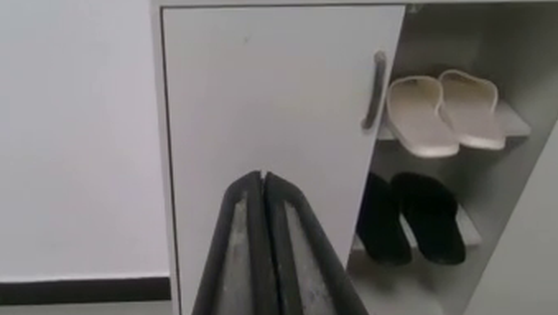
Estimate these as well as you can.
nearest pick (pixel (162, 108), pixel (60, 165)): pixel (162, 108)
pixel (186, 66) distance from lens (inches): 21.1
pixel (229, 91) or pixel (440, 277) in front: pixel (229, 91)
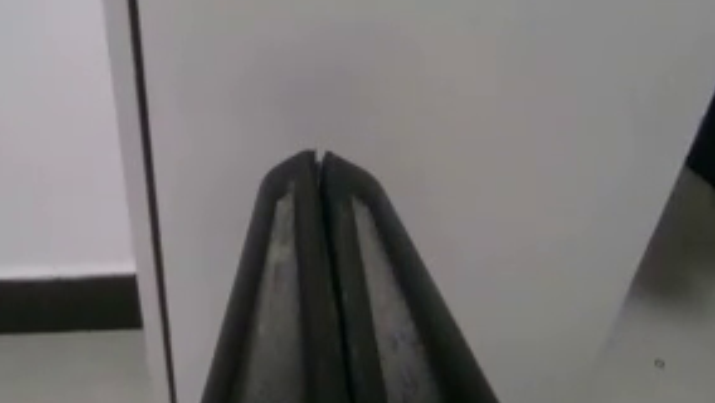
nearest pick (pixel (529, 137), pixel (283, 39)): pixel (283, 39)
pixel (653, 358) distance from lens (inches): 24.9
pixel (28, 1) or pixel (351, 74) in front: pixel (351, 74)
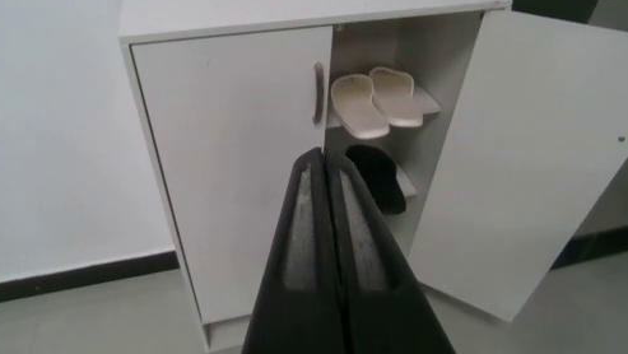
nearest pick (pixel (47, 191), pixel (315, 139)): pixel (315, 139)
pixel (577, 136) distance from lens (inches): 24.0
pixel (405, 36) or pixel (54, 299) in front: pixel (405, 36)
